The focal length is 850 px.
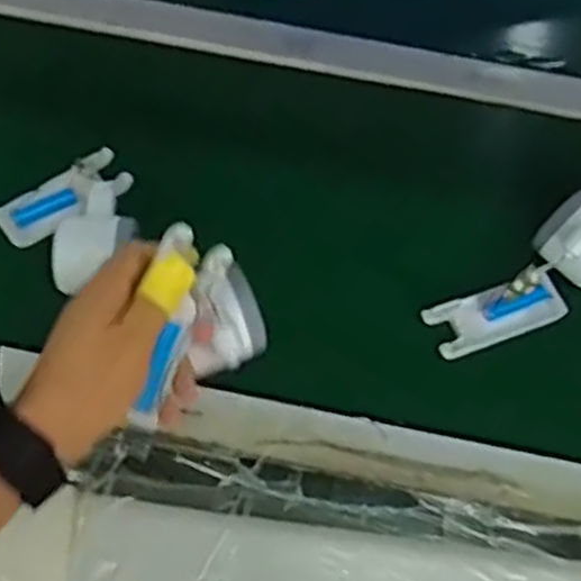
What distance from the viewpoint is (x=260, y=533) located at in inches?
22.17

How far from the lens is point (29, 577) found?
518 millimetres

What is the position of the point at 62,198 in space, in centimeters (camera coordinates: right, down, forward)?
(-17.8, -7.2, 65.5)

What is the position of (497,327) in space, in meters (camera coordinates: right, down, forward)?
(0.153, 0.028, 0.635)

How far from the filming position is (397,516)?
575 mm

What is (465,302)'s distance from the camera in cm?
64.2

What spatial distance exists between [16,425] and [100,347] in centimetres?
5.3

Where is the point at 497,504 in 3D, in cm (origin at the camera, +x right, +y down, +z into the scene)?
(14.0, 14.5, 58.0)

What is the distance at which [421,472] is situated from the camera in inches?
23.09

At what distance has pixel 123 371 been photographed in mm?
410

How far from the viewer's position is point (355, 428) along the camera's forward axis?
1.971 ft

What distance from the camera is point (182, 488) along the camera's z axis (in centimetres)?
56.7

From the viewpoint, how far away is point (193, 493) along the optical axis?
56.7 centimetres
